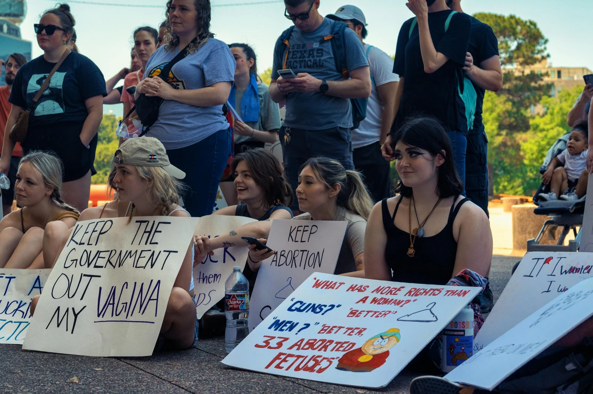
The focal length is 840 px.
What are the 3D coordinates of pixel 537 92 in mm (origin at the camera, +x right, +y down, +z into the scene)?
(12956, -5636, 45223)

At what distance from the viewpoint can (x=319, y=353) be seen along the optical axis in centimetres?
349

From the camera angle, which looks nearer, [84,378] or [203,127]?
[84,378]

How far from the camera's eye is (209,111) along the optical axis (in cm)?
514

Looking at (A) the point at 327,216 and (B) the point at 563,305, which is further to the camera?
(A) the point at 327,216

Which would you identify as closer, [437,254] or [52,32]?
[437,254]

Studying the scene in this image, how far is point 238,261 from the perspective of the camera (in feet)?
16.3

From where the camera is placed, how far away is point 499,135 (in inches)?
1760

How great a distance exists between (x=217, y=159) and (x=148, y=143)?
81cm

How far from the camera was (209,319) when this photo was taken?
4.73m

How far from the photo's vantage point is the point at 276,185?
17.5ft

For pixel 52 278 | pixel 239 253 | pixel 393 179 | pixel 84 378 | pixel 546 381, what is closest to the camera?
pixel 546 381

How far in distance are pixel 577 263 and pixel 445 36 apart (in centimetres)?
161

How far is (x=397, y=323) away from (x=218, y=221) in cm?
187

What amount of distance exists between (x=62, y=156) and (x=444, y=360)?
3.18m

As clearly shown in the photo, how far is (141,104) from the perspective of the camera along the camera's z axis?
5069 millimetres

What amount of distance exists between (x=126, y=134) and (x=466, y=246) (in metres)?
2.91

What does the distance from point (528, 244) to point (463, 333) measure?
321cm

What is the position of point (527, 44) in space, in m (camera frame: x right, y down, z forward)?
(11.93, -7.86, 43.24)

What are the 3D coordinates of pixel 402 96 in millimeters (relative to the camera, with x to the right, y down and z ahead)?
(626, -597, 4969)

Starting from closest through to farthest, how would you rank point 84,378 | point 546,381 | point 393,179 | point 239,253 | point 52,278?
point 546,381 → point 84,378 → point 52,278 → point 239,253 → point 393,179

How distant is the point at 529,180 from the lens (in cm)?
4254

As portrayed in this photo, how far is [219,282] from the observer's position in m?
4.96
